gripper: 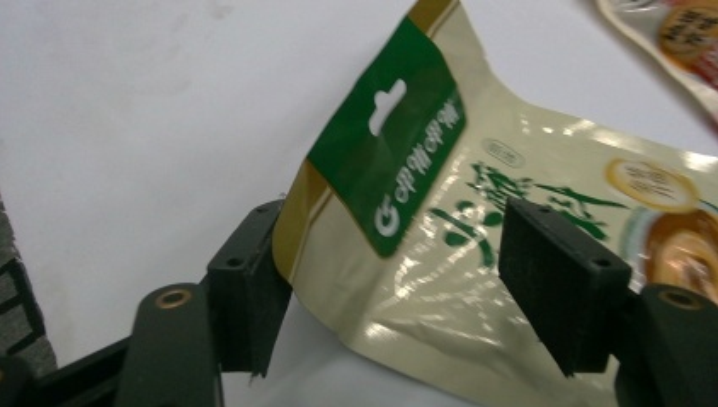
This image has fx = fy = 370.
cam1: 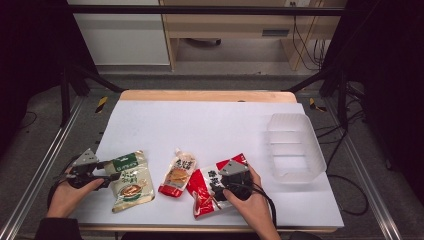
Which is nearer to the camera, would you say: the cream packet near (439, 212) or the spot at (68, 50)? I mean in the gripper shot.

cream packet near (439, 212)

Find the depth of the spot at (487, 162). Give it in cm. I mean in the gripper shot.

15.1

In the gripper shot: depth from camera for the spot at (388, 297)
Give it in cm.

12.4

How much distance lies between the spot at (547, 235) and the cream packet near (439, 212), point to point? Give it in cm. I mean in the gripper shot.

6.1

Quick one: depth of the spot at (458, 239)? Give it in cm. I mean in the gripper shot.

13.5

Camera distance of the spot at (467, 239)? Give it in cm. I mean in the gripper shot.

13.5

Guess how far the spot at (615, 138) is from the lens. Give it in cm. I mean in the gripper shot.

15.6

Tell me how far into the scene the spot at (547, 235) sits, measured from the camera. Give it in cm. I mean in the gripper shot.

8.0

